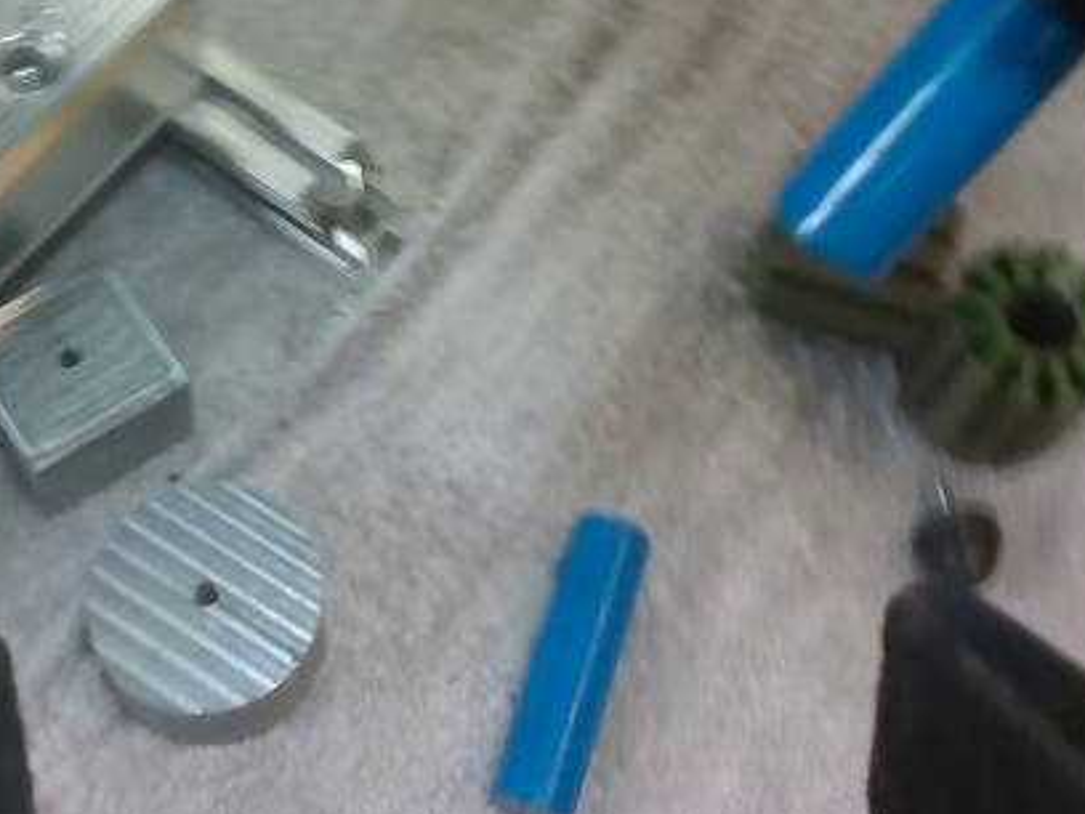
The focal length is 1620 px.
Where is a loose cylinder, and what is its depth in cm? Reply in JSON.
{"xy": [573, 655], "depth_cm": 34.7}
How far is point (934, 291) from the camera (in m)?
0.373
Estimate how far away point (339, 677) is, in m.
0.357
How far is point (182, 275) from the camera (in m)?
0.406
